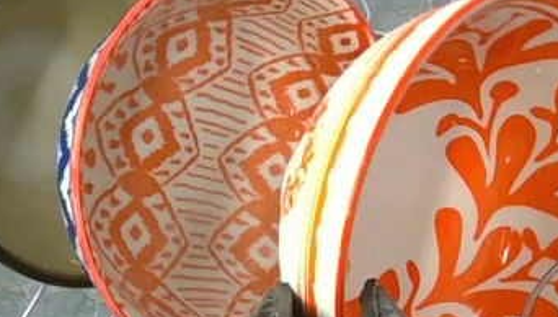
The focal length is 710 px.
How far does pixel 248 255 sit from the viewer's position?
0.242 metres

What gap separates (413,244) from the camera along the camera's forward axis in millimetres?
186

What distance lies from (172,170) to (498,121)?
10.4 cm

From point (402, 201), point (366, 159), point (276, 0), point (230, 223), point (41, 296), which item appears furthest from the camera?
point (41, 296)

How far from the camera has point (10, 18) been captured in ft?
0.780

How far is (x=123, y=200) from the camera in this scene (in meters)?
0.218

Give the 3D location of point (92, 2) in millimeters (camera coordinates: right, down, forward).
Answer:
(-63, -52, 252)

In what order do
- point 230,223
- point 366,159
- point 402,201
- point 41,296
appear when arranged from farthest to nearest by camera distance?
point 41,296
point 230,223
point 402,201
point 366,159

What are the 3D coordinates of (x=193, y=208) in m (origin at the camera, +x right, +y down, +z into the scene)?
(-0.028, 0.017, 0.238)

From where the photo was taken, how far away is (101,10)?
0.258 meters

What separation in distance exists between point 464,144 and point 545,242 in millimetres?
39

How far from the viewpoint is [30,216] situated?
24.5 centimetres

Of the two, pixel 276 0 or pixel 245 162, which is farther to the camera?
pixel 245 162

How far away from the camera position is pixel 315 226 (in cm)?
13.3

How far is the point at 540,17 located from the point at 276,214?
114 millimetres

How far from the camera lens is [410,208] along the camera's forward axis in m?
0.184

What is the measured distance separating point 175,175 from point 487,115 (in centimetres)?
10.2

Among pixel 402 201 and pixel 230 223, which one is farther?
pixel 230 223

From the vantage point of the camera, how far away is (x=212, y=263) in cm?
23.6

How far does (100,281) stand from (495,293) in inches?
4.22

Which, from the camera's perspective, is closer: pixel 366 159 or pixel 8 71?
pixel 366 159

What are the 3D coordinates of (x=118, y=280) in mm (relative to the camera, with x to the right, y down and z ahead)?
(-42, 32, 187)
